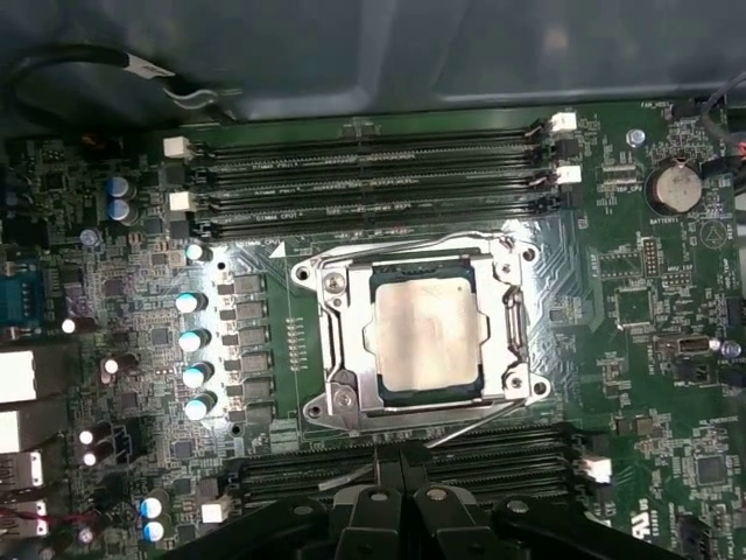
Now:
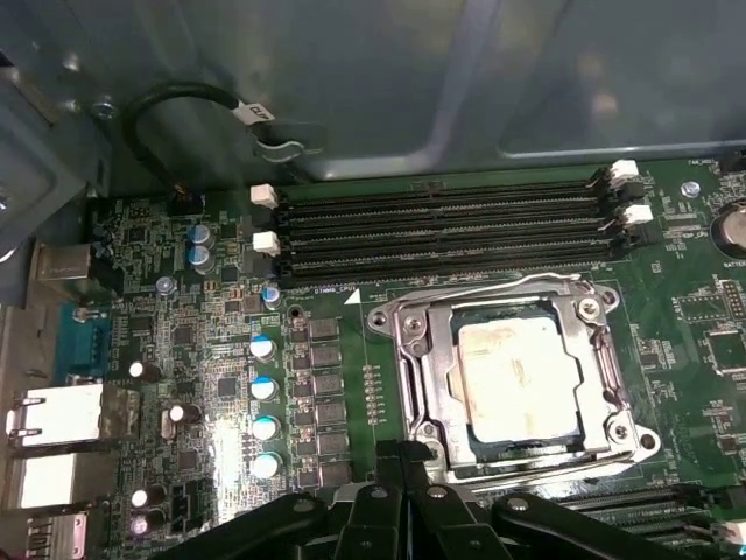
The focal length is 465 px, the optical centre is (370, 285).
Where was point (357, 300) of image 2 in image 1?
[282, 253]
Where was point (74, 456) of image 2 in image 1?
[17, 413]
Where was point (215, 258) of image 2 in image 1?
[137, 209]
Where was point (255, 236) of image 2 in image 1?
[171, 196]
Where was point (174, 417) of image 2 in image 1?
[109, 370]
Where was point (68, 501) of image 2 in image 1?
[18, 449]
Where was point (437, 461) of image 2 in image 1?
[350, 406]
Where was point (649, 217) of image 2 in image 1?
[577, 179]
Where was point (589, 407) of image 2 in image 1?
[491, 361]
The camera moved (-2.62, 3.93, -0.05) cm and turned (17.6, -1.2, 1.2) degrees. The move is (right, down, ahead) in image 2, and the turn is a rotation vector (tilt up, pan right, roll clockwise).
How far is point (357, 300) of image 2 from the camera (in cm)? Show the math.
Match in image 1: (282, 253)
Lens distortion: small
Without the rotation = (282, 253) rotated by (-17.6, 1.2, -1.2) degrees = (291, 400)
Parallax in y = 400 - 300 = 100 px
Pixels from centre = 400 - 285 = 115 px
Depth = (focal length · move down - pixels from centre · move ahead) / parallax = (465 · 3.93 - 115 · (-0.05)) / 100 = (1827.45 - (-5.75)) / 100 = 1833.2 / 100 = 18.3 cm
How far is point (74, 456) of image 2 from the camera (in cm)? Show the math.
Match in image 1: (17, 413)
Lens distortion: small
Without the rotation = (17, 413) rotated by (-17.6, 1.2, -1.2) degrees = (-15, 592)
Parallax in y = 592 - 456 = 136 px
Pixels from centre = 592 - 285 = 307 px
Depth = (focal length · move down - pixels from centre · move ahead) / parallax = (465 · 3.93 - 307 · (-0.05)) / 136 = (1827.45 - (-15.35)) / 136 = 1842.8 / 136 = 13.5 cm
